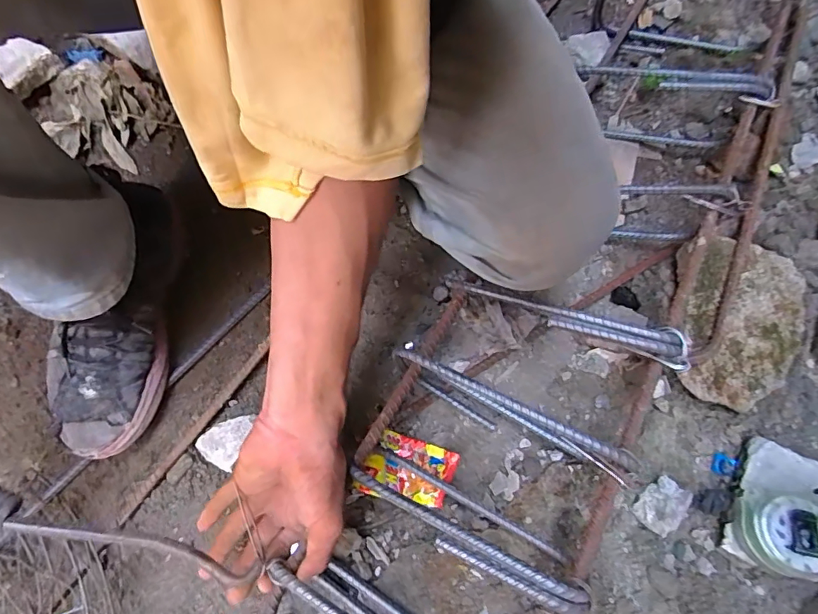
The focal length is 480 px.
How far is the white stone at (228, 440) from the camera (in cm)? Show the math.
Opposite edges: (251, 414), (224, 472)
Real span ≈ 6.2 cm
Span in the image = sqrt((251 - 224)^2 + (472 - 414)^2) = 64 px
Distance from the camera = focal length * real span / span in the image = 480 * 6.2 / 64 = 46.5 cm
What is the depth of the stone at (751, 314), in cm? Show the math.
Opposite edges: (770, 250), (720, 405)
Real span ≈ 15.9 cm
Span in the image = sqrt((770 - 720)^2 + (405 - 250)^2) = 163 px
Distance from the camera = focal length * real span / span in the image = 480 * 15.9 / 163 = 46.8 cm
